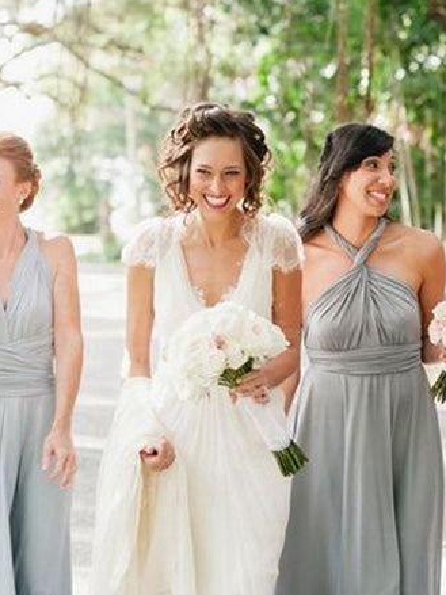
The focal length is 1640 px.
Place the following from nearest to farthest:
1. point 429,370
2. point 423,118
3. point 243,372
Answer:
point 243,372
point 429,370
point 423,118

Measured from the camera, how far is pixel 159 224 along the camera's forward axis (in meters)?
4.96

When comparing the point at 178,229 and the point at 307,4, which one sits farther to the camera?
the point at 307,4

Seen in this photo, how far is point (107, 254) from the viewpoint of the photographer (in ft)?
143

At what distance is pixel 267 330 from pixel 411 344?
0.60 meters

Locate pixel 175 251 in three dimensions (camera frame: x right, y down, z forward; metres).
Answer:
(-0.14, -0.14, 4.91)

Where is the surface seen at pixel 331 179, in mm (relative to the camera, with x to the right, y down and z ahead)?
(329, -357, 4984)

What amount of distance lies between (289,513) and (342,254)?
798mm

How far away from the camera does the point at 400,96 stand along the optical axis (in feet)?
70.2

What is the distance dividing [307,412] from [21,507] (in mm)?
981

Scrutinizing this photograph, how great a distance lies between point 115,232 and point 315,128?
114 ft

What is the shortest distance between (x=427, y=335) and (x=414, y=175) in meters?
16.6

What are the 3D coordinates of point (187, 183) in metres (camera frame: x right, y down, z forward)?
(-0.10, -0.34, 4.89)

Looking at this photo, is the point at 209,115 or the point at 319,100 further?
the point at 319,100

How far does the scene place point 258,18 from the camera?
23.7 m

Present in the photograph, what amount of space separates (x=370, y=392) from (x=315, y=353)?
8.5 inches

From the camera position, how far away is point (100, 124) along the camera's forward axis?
53.8 meters

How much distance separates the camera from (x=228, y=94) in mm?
31390

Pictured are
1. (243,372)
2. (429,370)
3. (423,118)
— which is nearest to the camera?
(243,372)

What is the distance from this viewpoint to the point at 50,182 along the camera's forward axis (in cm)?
5872

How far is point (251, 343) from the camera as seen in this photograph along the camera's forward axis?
14.8ft

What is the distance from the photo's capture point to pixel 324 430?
16.1 feet

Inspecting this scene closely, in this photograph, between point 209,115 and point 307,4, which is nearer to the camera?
point 209,115
